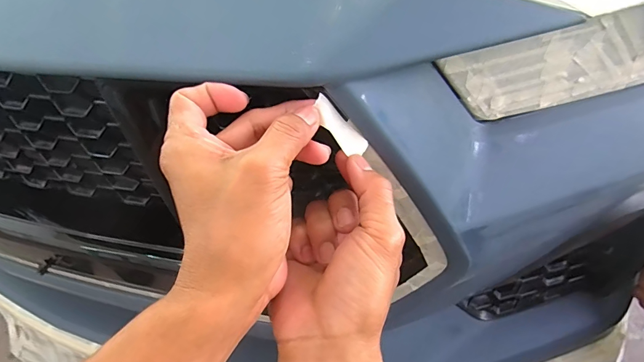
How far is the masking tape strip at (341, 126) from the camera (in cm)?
24.7
